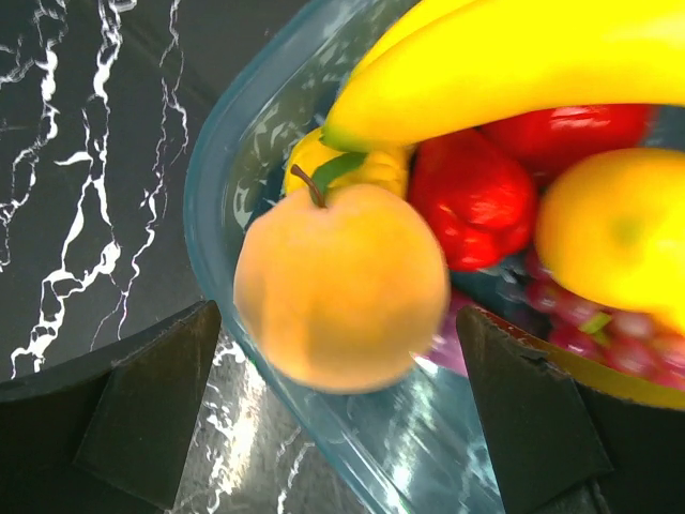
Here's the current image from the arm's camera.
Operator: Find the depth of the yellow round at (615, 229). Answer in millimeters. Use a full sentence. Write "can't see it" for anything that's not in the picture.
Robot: In this image, the depth of the yellow round at (615, 229) is roughly 141 mm.
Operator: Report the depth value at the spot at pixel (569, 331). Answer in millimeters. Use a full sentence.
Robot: The camera is separated from the spot at pixel (569, 331) by 202 mm.
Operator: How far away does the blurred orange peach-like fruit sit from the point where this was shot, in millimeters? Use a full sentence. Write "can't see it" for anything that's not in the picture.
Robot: From the viewpoint of this photo, the blurred orange peach-like fruit is 131 mm away.
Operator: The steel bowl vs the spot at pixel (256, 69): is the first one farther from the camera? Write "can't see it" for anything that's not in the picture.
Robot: can't see it
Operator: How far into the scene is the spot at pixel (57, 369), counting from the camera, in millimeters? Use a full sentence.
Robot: From the lens, the spot at pixel (57, 369) is about 82 mm away.
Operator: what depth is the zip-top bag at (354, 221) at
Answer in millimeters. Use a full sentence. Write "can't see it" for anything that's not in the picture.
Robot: can't see it
